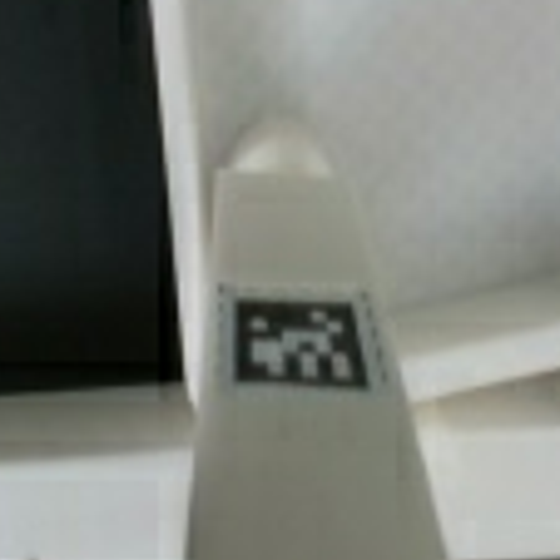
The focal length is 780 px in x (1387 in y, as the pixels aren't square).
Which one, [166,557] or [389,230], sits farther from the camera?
[389,230]

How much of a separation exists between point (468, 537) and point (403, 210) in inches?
2.07

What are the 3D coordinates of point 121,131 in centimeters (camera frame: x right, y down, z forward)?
(-4.2, -2.3, 21.2)

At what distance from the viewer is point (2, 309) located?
0.712ft

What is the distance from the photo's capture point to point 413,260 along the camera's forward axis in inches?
8.56

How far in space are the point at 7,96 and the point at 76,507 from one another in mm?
65

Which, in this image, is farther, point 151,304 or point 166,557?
point 151,304

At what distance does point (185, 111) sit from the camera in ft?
0.665

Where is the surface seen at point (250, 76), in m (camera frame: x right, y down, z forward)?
(-0.008, -0.031, 0.210)

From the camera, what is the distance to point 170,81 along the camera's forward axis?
203 millimetres

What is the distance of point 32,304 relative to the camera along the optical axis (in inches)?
8.54

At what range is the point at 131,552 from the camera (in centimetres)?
19.5

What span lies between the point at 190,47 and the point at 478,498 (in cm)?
9.9

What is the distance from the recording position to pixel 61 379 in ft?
0.719

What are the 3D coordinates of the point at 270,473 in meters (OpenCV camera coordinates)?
(-0.001, 0.015, 0.106)

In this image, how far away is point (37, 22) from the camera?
0.208 m

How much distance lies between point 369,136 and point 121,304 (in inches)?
2.87

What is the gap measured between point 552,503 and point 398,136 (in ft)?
0.222

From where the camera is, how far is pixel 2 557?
7.62 inches
